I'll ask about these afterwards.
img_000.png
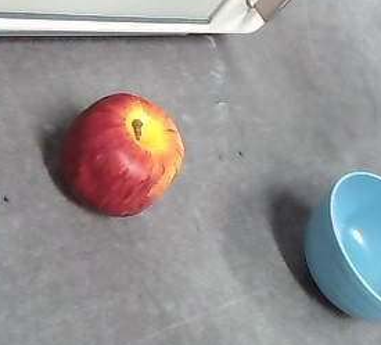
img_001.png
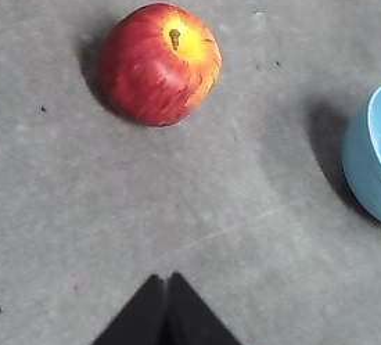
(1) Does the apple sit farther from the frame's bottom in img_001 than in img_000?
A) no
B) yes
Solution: B)
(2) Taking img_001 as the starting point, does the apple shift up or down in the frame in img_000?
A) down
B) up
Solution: A)
